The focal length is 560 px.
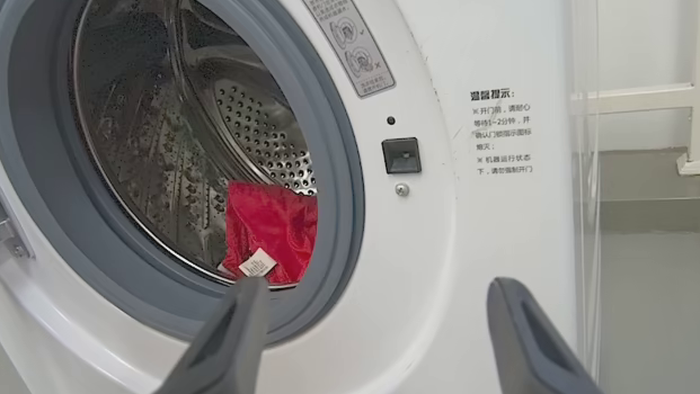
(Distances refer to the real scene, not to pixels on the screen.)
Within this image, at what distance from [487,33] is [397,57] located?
0.183 ft

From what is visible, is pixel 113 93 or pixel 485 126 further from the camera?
pixel 113 93

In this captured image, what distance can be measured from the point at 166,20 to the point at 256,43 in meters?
0.425

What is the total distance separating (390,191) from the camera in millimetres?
337

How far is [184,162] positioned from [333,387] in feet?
1.351

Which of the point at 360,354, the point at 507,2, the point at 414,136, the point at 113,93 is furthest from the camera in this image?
the point at 113,93

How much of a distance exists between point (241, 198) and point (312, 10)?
0.944 feet

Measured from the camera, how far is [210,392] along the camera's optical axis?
75mm

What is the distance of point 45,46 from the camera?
1.451 ft

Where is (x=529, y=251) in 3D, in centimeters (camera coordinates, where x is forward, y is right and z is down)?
(29.7, 9.8, 3.0)

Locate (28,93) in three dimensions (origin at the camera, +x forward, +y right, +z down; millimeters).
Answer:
(451, -262, -84)

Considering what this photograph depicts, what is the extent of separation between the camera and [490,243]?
0.304 meters

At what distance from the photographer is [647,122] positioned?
1.014 m

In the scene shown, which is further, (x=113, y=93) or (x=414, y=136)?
(x=113, y=93)

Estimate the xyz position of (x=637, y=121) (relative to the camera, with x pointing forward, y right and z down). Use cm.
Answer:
(102.0, 54.3, -14.3)

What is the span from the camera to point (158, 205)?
67.7cm

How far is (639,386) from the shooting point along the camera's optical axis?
2.214 ft

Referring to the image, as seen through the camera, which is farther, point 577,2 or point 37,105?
point 37,105

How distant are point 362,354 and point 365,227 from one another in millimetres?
107

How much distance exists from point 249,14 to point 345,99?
0.074m

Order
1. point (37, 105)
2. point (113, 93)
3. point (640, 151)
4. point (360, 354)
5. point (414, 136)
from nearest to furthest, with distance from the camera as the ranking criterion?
1. point (414, 136)
2. point (360, 354)
3. point (37, 105)
4. point (113, 93)
5. point (640, 151)

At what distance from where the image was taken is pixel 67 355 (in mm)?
534

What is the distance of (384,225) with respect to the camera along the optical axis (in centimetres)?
35.0
